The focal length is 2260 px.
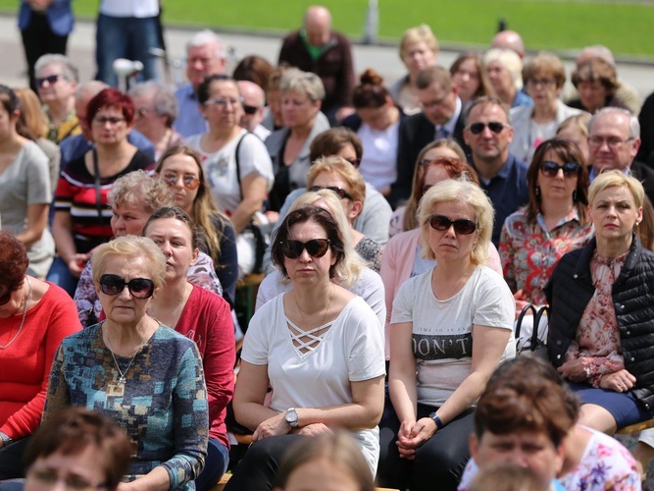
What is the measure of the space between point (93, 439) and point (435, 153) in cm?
649

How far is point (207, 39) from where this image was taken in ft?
67.9

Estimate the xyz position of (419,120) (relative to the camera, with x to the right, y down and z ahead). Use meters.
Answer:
(0.72, -0.97, 17.56)

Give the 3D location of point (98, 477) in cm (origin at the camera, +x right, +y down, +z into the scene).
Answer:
(-69, 70, 683)

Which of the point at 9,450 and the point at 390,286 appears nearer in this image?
the point at 9,450

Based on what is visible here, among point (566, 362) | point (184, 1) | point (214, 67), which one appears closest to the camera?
point (566, 362)

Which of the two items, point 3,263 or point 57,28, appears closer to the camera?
point 3,263

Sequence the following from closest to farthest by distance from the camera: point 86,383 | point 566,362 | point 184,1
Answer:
point 86,383, point 566,362, point 184,1

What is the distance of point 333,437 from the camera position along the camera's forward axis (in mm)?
6598

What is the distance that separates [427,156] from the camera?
13.2 meters

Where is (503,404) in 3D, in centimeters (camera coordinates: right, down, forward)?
(54, 49, 694)

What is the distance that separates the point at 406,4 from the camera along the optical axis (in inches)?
2658

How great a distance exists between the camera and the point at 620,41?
53929 mm

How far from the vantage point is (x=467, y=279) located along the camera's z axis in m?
10.6

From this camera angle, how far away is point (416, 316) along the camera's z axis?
10564 millimetres

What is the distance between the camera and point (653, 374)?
1058 centimetres

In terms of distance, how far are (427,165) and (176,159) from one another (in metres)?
1.60

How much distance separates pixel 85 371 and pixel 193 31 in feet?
151

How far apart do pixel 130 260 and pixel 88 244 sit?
17.2 ft

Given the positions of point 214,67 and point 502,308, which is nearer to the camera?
point 502,308

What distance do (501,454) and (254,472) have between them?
278 cm

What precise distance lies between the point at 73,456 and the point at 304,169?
9948mm

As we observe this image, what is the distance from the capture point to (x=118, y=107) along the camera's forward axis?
14.9 meters
